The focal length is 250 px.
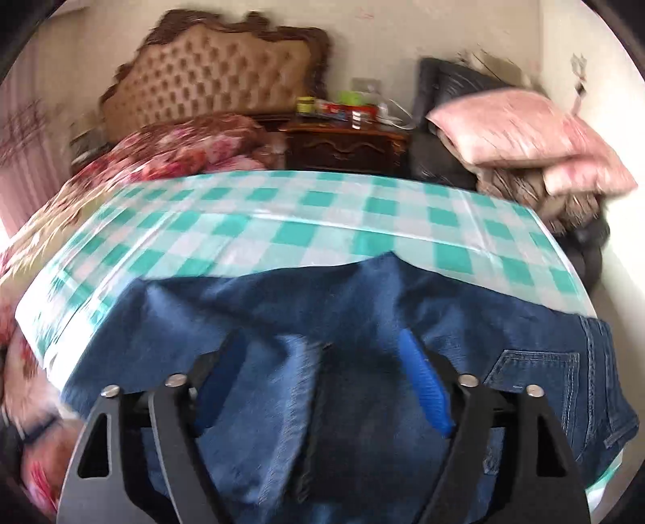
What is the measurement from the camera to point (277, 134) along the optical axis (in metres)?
1.169

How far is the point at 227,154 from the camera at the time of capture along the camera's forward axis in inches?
36.47

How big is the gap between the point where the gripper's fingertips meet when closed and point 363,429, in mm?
89

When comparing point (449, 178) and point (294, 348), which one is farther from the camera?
point (449, 178)

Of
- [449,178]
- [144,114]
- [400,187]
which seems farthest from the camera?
[144,114]

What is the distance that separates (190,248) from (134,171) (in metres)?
0.734

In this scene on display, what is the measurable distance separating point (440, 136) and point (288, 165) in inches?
26.70

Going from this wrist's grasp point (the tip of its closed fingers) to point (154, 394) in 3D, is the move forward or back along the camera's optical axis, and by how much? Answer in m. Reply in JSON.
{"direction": "back", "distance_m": 0.074}

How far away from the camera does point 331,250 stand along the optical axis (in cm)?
31.8

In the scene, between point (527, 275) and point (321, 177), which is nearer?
point (527, 275)

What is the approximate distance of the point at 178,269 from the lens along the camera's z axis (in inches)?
11.78

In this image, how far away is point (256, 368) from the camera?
19.5 cm

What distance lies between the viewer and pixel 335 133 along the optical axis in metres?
0.948

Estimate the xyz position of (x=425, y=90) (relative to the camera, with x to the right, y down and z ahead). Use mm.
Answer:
(476, -828, 877)

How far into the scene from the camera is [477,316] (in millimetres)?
197

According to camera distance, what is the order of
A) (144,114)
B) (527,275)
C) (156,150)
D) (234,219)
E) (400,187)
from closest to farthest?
(527,275) → (234,219) → (400,187) → (156,150) → (144,114)

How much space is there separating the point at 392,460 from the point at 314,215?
13.28 inches

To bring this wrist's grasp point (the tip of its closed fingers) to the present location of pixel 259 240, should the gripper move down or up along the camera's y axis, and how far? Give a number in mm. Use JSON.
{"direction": "up", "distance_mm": 74}

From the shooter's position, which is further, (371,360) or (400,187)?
(400,187)

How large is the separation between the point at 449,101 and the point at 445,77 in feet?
0.728

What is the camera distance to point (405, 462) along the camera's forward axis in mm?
129

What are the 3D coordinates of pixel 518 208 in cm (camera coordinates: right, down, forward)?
(43.4, -13.1, 41.8)

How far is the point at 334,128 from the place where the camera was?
941mm

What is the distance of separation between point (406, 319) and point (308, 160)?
0.985 m

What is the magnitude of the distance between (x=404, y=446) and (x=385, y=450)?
0.58 inches

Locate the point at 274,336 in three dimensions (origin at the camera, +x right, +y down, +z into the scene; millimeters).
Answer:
(-45, 64, 219)

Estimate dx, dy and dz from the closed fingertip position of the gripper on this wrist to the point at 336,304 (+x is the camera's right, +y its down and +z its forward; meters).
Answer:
(0.011, 0.000, 0.112)
